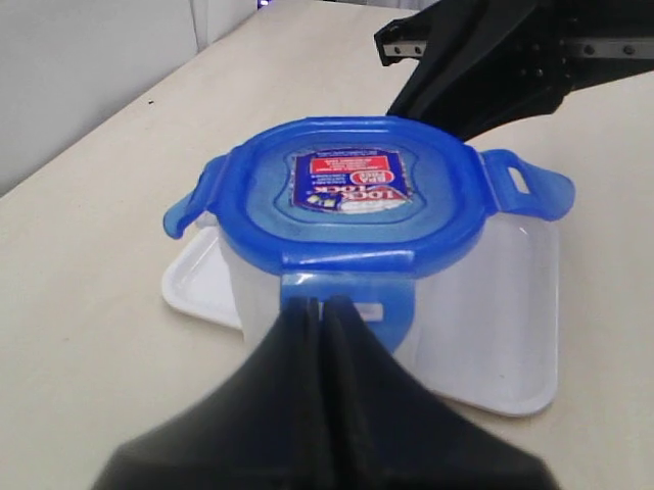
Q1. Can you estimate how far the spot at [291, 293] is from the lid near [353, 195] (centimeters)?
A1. Close to 4 cm.

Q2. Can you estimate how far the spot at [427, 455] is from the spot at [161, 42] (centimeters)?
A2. Close to 65 cm.

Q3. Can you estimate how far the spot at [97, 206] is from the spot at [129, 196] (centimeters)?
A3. Close to 3 cm.

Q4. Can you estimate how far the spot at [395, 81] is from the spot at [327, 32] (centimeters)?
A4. Close to 19 cm.

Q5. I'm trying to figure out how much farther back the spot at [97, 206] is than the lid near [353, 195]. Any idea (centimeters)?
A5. Looks like 28 cm.

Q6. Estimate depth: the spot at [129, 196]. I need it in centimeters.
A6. Roughly 44 cm from the viewpoint.

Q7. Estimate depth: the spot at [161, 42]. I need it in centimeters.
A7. It's roughly 62 cm from the lens.

